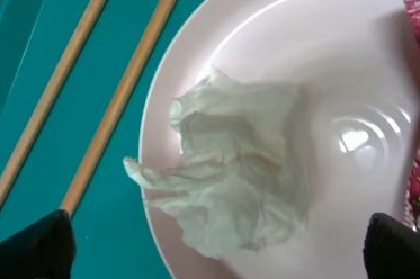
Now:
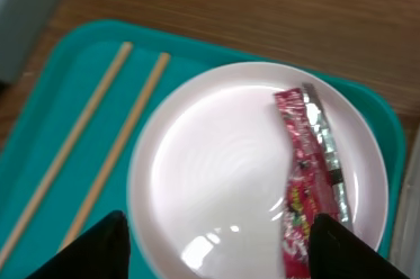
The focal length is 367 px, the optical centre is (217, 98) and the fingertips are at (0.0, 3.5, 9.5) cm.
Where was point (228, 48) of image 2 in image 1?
out of view
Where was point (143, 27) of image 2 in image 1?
out of view
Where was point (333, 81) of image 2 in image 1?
out of view
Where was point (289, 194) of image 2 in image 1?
[415, 180]
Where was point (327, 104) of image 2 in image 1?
out of view
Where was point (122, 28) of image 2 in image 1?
out of view
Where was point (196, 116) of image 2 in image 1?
[248, 38]
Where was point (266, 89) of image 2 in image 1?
out of view
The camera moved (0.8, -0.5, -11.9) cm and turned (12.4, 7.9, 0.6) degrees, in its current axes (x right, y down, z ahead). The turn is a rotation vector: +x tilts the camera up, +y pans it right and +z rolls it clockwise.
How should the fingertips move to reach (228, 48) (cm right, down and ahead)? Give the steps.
Same point in image 1: out of view, so can't triangulate
Depth ≈ 30.9 cm
Right of the camera = (x - centre x) · depth / focal length = (228 - 217) · 30.9 / 367 = 0.9 cm
Down from the camera = (y - centre y) · depth / focal length = (48 - 98) · 30.9 / 367 = -4.2 cm
Offset = (right, down, depth) - fingertips = (0.9, -4.2, 30.9) - (0.0, 3.5, 9.5) = (0.9, -7.7, 21.4) cm
Between the fingers? no
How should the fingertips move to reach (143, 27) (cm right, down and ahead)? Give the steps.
Same point in image 1: out of view, so can't triangulate
Depth ≈ 32.3 cm
Right of the camera = (x - centre x) · depth / focal length = (143 - 217) · 32.3 / 367 = -6.5 cm
Down from the camera = (y - centre y) · depth / focal length = (27 - 98) · 32.3 / 367 = -6.2 cm
Offset = (right, down, depth) - fingertips = (-6.5, -6.2, 32.3) - (0.0, 3.5, 9.5) = (-6.5, -9.7, 22.8) cm
Between the fingers? no
